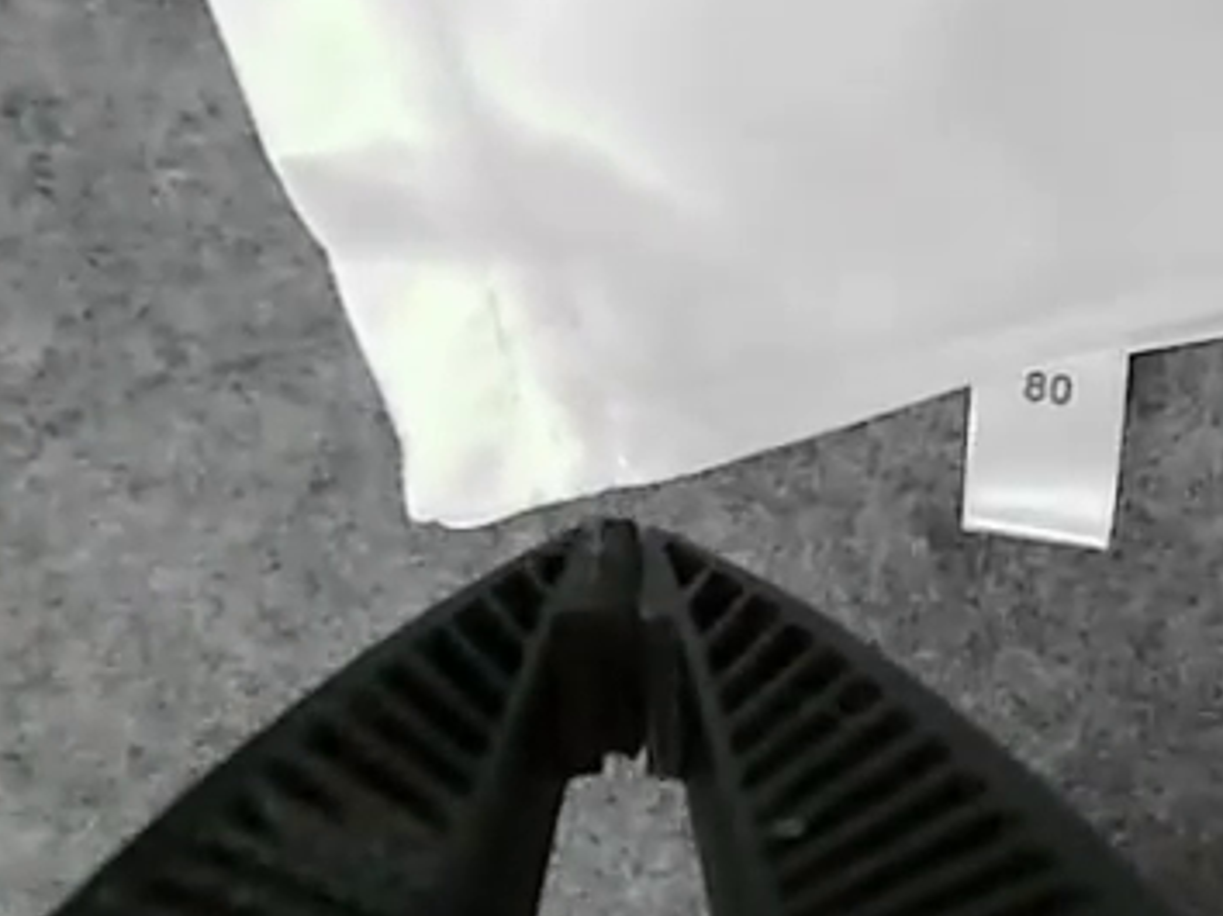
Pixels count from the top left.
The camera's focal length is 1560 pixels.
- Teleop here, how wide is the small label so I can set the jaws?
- 0.6 in.
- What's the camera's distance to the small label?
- 6.2 in.
